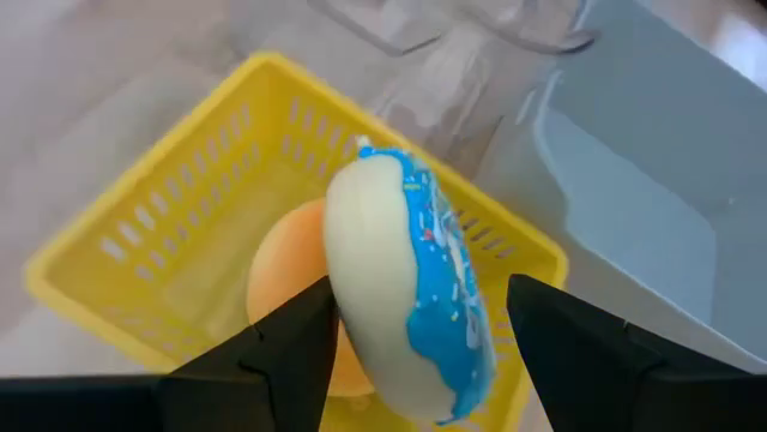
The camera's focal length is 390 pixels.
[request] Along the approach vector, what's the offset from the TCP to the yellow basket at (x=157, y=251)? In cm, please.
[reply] That'd be 4.0 cm.
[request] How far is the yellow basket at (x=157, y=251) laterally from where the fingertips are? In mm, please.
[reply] Close to 99 mm to the left.
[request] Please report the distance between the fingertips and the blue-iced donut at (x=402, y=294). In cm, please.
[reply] 2.9 cm from the fingertips.
